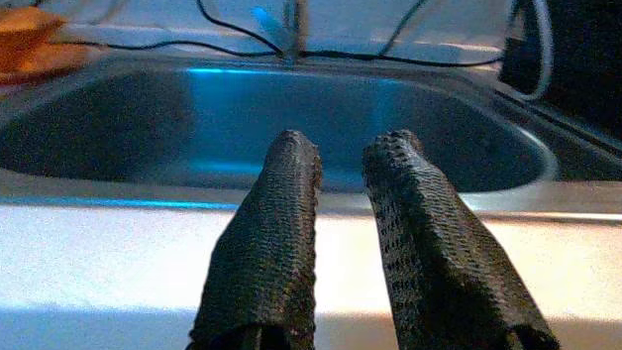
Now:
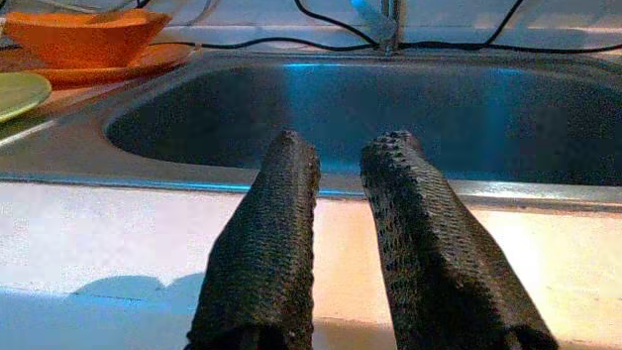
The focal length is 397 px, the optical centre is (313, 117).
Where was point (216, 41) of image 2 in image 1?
[122, 41]
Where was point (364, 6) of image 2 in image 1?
[267, 15]
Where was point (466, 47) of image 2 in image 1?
[361, 57]
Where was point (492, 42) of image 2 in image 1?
[384, 53]
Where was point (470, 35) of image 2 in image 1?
[365, 46]
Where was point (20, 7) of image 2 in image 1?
out of view
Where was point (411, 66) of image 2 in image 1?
[309, 74]
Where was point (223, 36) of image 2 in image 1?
[129, 37]
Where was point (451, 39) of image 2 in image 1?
[348, 48]
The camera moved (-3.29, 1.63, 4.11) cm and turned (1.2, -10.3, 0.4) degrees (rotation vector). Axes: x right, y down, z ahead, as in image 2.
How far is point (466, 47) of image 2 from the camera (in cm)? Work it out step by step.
Same point in image 1: (361, 57)
Lens distortion: small
Corrected for the turn = (361, 57) rotated by (-1.2, 10.3, -0.4) degrees = (435, 63)
Shift in x = 435 - 466 = -31 px
Pixels from centre = 435 - 313 = 122 px
Depth = (focal length * move right - pixels from centre * move ahead) / shift = (397 * (-3.29) - 122 * 4.11) / (-31) = (-1306.13 - 501.42) / (-31) = -1807.55 / (-31) = 58.3 cm
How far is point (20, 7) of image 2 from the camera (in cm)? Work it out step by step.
Same point in image 1: out of view, so can't triangulate
Depth: about 64.7 cm
